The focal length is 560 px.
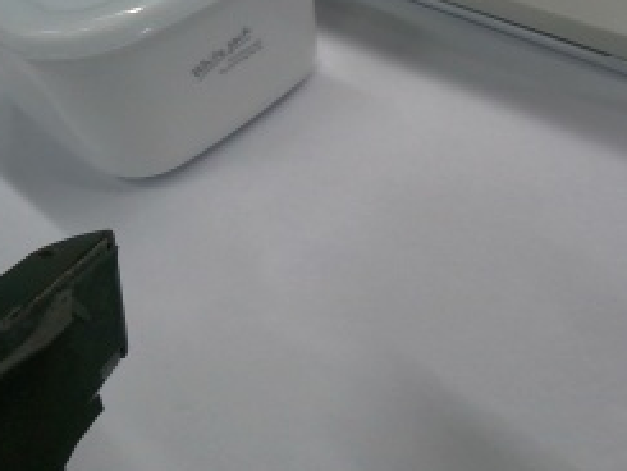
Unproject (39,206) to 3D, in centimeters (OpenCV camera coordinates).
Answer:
(-9.8, -1.1, 20.3)

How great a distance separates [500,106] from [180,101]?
0.389 ft

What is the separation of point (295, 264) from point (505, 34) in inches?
5.77

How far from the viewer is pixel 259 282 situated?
17.2cm

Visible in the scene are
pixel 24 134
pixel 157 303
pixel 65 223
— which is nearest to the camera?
pixel 157 303

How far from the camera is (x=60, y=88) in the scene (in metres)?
0.168

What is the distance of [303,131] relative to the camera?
21.3cm

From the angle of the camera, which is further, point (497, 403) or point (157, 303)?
point (157, 303)

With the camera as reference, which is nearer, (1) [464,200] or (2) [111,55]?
(2) [111,55]

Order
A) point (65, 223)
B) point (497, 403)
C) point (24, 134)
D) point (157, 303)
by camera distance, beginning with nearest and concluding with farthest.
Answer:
point (497, 403), point (157, 303), point (65, 223), point (24, 134)

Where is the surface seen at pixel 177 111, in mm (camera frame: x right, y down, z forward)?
(-45, -41, 185)

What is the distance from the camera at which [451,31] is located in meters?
0.244

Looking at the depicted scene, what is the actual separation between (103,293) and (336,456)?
79mm

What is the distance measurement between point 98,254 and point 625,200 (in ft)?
0.531

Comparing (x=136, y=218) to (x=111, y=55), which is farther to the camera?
(x=136, y=218)

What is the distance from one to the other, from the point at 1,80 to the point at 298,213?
136 mm

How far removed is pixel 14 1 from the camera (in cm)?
16.7

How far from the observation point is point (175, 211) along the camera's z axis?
0.194 meters

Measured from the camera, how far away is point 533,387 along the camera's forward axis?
0.142 meters

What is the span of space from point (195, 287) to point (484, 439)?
0.306 ft

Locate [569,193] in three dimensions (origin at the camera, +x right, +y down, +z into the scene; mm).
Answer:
(85, -14, 180)

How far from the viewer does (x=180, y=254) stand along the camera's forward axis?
0.598 ft

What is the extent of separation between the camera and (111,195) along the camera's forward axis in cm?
20.2
